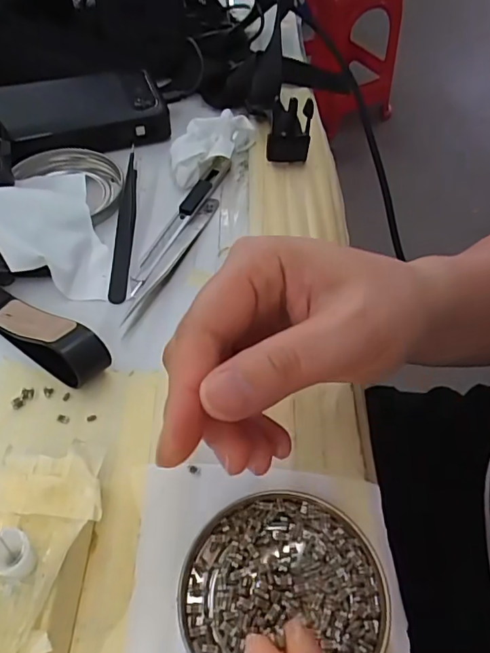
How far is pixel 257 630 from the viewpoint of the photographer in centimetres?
19.3

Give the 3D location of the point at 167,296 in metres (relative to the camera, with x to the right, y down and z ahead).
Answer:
(-0.045, -0.018, 0.296)

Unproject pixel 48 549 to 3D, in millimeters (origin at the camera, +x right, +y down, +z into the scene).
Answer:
(-71, 80, 183)

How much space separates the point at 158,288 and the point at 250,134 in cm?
15.5

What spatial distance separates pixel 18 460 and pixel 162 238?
0.548 feet

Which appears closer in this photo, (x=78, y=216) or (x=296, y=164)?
(x=78, y=216)

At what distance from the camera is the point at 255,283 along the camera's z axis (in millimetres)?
180

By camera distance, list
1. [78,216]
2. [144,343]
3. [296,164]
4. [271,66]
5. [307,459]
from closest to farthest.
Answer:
[307,459] < [144,343] < [78,216] < [296,164] < [271,66]

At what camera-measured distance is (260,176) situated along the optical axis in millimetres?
361

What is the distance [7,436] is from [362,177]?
1.563 ft

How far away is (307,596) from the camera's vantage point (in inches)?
7.84

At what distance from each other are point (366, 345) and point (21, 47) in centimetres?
44.9

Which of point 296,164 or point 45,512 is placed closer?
point 45,512

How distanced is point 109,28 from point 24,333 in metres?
0.330

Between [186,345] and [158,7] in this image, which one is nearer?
[186,345]

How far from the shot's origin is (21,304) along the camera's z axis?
28.2cm

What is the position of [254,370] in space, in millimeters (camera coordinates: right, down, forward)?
(3, 14, 159)

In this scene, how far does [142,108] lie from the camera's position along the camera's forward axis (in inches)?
14.81

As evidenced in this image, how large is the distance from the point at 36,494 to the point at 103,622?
0.185 ft

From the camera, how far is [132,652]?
0.191m

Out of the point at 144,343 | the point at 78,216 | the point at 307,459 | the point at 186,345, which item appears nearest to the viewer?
the point at 186,345

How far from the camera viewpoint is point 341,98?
467mm

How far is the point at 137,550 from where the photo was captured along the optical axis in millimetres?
214
